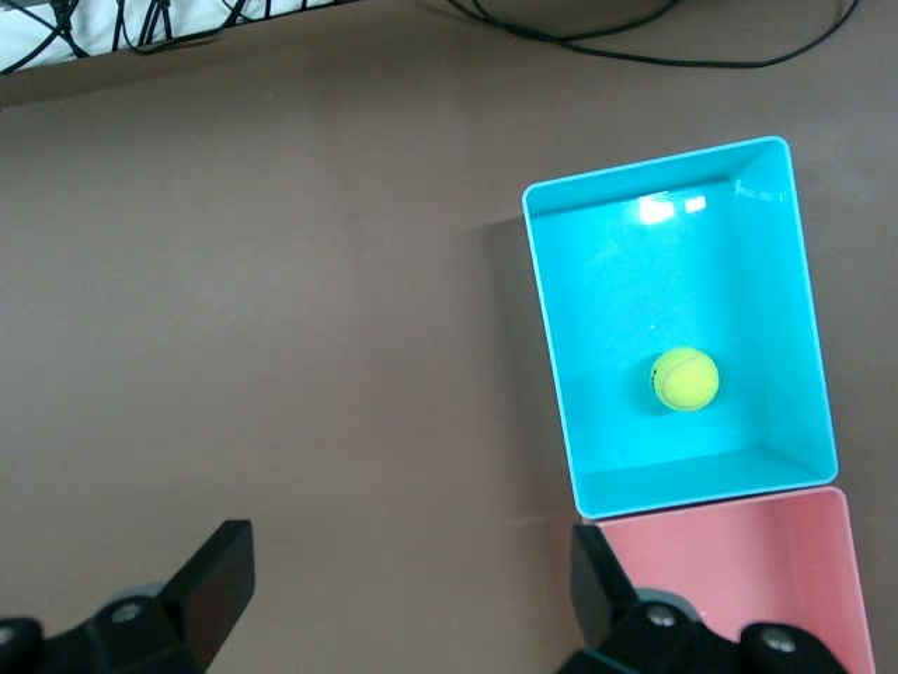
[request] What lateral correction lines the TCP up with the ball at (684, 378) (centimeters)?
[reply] Best guess: 24.5 cm right.
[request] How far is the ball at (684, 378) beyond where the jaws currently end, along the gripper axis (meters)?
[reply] 0.373 m ahead.
